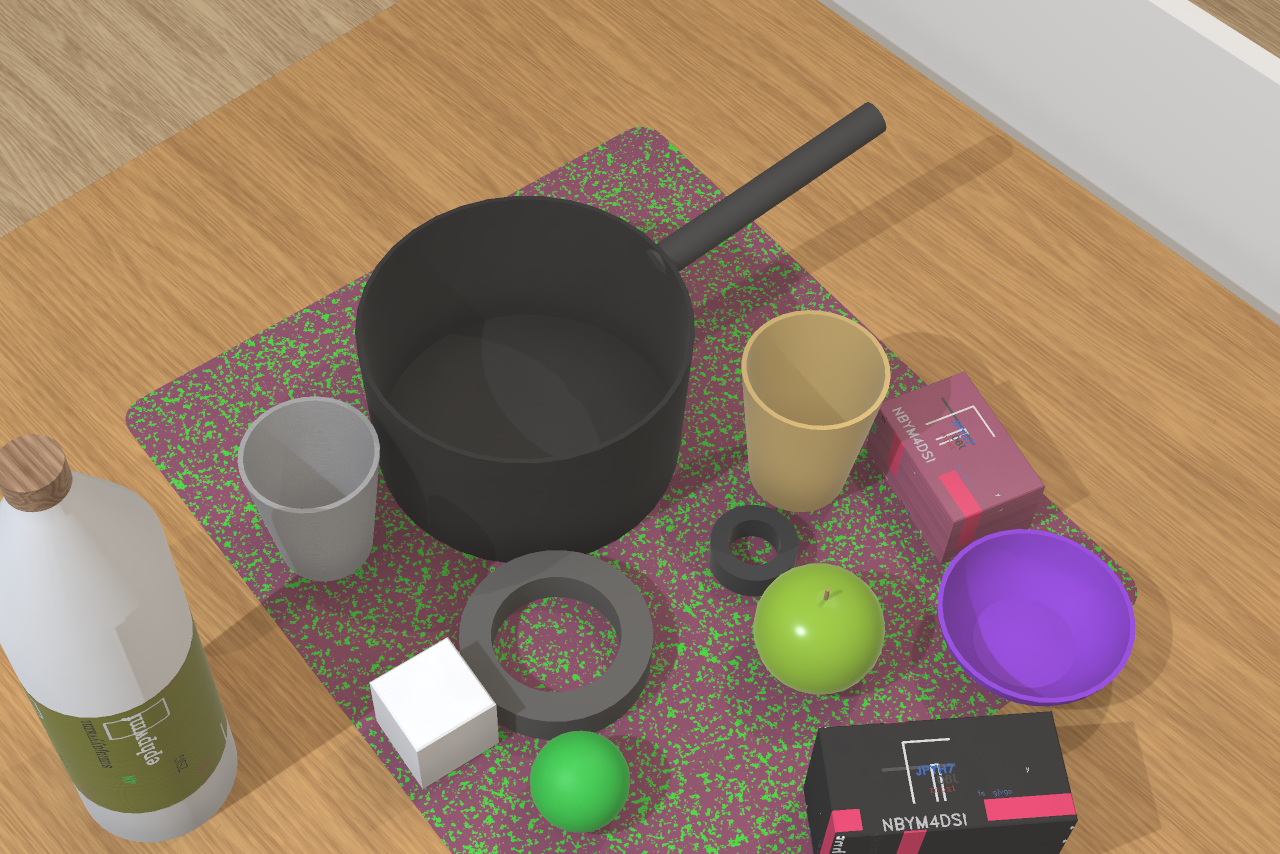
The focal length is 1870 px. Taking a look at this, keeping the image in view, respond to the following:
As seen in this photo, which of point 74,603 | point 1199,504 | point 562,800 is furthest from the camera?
point 1199,504

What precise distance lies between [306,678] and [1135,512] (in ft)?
1.714

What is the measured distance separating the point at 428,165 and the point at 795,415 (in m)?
0.336

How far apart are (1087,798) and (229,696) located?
0.496 m

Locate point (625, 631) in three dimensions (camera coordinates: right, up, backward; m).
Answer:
(-0.008, -0.119, -1.087)

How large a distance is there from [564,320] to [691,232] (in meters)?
0.140

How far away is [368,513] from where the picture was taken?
1.088 metres

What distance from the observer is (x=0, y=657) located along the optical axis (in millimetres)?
1091

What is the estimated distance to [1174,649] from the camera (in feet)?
3.673

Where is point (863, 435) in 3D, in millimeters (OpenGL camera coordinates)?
(132, -5, -1104)

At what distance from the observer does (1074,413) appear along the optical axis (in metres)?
1.217

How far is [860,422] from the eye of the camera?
1.076 m

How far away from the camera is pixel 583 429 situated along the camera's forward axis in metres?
1.192

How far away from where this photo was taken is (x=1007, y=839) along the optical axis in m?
0.983

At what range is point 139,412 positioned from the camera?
3.916ft

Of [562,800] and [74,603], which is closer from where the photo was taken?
[74,603]

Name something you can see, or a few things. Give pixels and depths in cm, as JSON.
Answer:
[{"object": "pot", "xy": [546, 359], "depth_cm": 122.3}, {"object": "cube", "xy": [435, 712], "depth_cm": 102.4}]

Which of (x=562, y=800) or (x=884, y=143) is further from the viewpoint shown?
(x=884, y=143)
